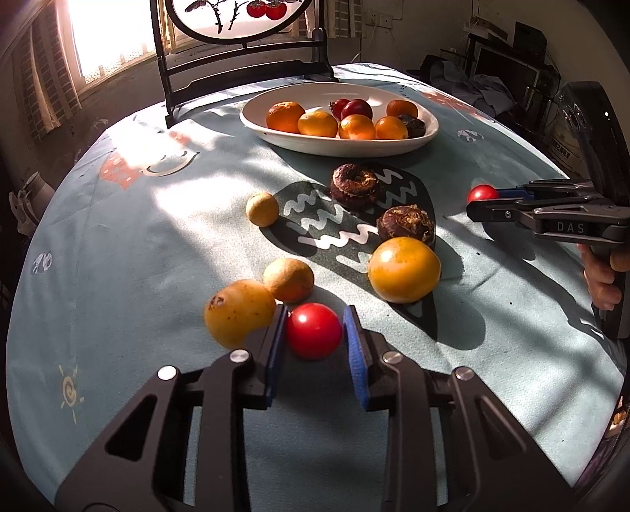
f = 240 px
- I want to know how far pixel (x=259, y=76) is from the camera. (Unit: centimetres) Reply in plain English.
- Pixel (x=259, y=76) is at a depth of 40.9 cm.
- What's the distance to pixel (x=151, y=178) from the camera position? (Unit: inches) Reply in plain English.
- In this image, the depth of pixel (x=151, y=178) is roughly 8.9 in.
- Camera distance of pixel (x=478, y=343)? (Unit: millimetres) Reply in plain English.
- From the lens, pixel (x=478, y=343) is about 118 mm away.
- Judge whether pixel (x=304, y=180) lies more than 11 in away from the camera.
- No.
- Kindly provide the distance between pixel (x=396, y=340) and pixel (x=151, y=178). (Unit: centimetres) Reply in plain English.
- The distance separating pixel (x=396, y=340) and pixel (x=151, y=178) is roughly 29.1 cm.
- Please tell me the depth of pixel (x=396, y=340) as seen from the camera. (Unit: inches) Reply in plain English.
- Pixel (x=396, y=340) appears at a camera distance of 5.0 in.
